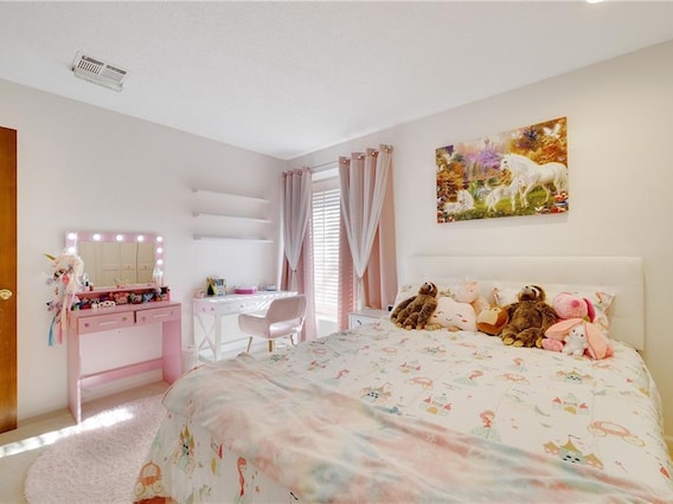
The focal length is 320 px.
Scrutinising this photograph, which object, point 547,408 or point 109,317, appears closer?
point 547,408

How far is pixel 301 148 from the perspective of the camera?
4.09 m

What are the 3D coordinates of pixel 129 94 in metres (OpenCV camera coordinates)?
(-1.72, -1.31, 2.66)

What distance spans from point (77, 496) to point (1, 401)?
121 centimetres

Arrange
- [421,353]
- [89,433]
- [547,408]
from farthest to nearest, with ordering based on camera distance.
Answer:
[89,433] → [421,353] → [547,408]

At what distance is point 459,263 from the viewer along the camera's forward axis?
2896 millimetres

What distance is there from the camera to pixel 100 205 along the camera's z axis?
2.89 metres

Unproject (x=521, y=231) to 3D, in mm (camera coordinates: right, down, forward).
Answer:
(1504, -169, 2668)

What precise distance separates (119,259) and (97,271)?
195mm

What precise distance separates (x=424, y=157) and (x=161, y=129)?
8.81 feet

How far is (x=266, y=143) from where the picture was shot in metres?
3.90

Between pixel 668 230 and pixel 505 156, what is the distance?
1142 mm

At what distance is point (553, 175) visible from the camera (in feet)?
8.18

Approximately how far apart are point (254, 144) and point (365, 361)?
312 centimetres

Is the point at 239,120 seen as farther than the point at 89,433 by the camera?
Yes

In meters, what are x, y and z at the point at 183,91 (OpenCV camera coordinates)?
(-1.26, -1.31, 2.63)

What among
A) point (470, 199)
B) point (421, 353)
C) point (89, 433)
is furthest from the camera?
point (470, 199)

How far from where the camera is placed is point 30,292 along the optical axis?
2526 millimetres

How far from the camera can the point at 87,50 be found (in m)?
2.07

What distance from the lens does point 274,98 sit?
2779 mm

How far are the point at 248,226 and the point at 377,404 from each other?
10.8 feet

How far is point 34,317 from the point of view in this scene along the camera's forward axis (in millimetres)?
2551
